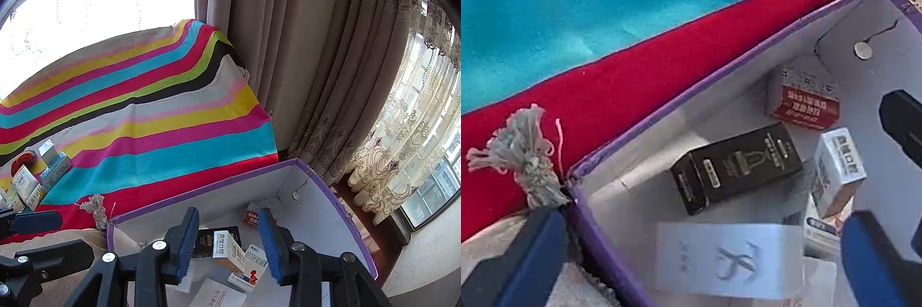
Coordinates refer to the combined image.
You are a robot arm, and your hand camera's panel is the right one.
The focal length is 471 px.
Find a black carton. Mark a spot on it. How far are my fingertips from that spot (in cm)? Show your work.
Where the fingertips would meet: at (703, 216), depth ≈ 13.1 cm
Black carton: at (736, 168), depth ≈ 31.3 cm
Ahead = object depth − fingertip depth = 31.3 − 13.1 = 18.2 cm
Right of the fingertips ≈ 2.2 cm
Down from the fingertips ≈ 1.5 cm
Distance = √(ahead² + right² + down²) = √(18.2² + 2.2² + 1.5²) = 18.4 cm
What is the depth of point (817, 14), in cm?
29.9
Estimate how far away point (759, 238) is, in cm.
26.5
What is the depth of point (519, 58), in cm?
21.2
